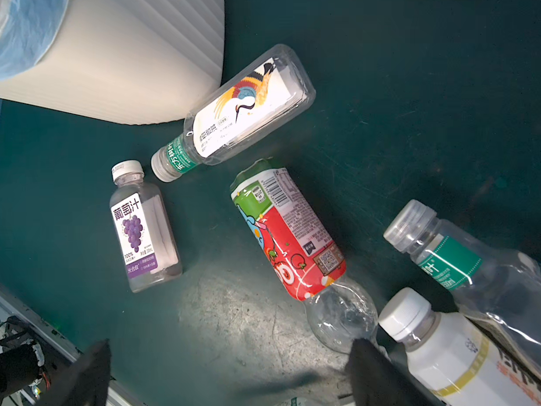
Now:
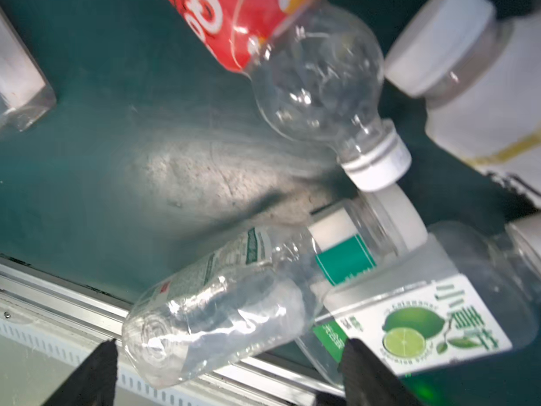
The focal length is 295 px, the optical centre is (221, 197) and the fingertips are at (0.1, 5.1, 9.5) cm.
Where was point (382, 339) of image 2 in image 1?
out of view
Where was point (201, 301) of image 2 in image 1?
out of view
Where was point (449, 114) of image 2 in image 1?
[415, 357]
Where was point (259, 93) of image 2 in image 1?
[308, 315]
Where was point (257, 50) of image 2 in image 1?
[310, 298]
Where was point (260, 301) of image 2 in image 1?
out of view
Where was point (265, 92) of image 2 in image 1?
[312, 315]
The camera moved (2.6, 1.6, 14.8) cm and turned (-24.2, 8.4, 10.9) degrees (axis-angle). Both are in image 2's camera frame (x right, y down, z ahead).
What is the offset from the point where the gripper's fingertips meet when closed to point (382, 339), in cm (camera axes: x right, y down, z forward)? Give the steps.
Match in image 1: out of view, so can't triangulate
Depth by eye ~ 18.9 cm
Right of the camera ~ 10.3 cm
Down from the camera ~ 8.5 cm
Offset = (right, down, depth) - fingertips = (10.3, 8.5, 18.9) - (0.1, 5.1, 9.5) = (10.2, 3.4, 9.4) cm
If I closed now, would that point be between the fingertips? no
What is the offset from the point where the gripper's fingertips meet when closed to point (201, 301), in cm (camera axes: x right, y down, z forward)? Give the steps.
Match in image 1: out of view, so can't triangulate
Depth by eye ~ 19.3 cm
Right of the camera ~ -1.3 cm
Down from the camera ~ 6.3 cm
Offset = (right, down, depth) - fingertips = (-1.3, 6.3, 19.3) - (0.1, 5.1, 9.5) = (-1.4, 1.2, 9.8) cm
If I closed now, would that point be between the fingertips? no
